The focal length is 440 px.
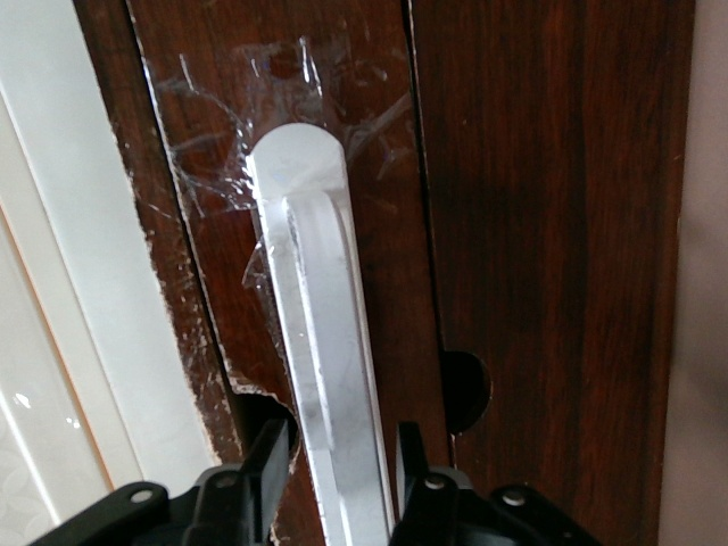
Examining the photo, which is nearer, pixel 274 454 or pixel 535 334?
pixel 274 454

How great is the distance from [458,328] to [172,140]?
0.420 ft

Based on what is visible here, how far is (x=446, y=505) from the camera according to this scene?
103 millimetres

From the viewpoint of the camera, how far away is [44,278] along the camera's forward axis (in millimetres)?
152

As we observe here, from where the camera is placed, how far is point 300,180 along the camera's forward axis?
148mm

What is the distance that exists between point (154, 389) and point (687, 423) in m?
0.241

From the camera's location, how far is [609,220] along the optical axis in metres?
0.183

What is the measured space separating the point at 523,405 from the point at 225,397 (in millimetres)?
130

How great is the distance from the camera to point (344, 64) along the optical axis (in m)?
0.148

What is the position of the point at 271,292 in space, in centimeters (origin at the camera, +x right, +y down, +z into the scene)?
(-3.6, 0.5, 16.4)

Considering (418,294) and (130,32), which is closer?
(130,32)

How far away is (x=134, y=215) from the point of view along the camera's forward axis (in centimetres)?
15.1

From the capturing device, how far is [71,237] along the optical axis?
0.149 metres

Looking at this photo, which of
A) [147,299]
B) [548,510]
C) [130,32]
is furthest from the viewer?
[147,299]

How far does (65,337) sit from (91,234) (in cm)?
4.0

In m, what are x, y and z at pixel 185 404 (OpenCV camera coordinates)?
(-0.072, 0.050, 0.174)

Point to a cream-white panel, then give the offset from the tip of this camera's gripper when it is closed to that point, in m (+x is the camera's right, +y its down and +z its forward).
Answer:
[65, 286], offset (-0.094, -0.050, -0.010)

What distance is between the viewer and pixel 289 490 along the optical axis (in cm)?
18.7
